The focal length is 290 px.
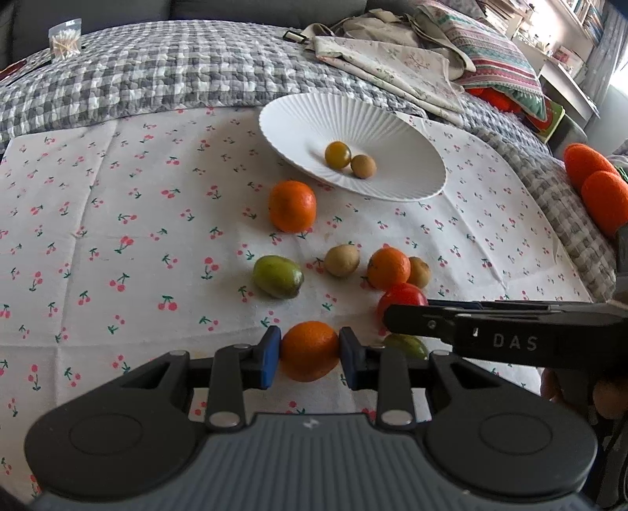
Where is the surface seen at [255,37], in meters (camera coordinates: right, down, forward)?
(-0.111, -0.458, 0.454)

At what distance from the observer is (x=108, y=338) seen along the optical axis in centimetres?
15.7

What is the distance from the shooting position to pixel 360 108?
35.5 cm

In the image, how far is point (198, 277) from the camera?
201mm

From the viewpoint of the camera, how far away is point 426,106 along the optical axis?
0.440 metres

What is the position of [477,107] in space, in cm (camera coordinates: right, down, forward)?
(38.6, -35.9, 52.2)

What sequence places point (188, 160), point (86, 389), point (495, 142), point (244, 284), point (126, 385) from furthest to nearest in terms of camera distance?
1. point (495, 142)
2. point (188, 160)
3. point (244, 284)
4. point (86, 389)
5. point (126, 385)

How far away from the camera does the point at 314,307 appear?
0.207 m

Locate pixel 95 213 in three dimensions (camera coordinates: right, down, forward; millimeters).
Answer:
(-193, -46, 208)

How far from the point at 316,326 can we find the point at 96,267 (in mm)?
174

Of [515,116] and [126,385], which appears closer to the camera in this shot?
[126,385]

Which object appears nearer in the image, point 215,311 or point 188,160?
point 215,311

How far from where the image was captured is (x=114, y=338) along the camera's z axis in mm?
159

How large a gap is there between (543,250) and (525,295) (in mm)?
119

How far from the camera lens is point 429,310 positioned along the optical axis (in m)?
0.149

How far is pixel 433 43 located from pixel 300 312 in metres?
0.736

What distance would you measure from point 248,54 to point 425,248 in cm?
37.4

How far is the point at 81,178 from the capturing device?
8.90 inches

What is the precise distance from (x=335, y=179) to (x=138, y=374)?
0.218 metres

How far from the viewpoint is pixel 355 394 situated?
0.176 metres

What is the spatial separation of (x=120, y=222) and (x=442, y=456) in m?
0.262

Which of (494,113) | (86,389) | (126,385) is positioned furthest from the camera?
(494,113)

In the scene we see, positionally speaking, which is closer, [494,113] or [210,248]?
[210,248]
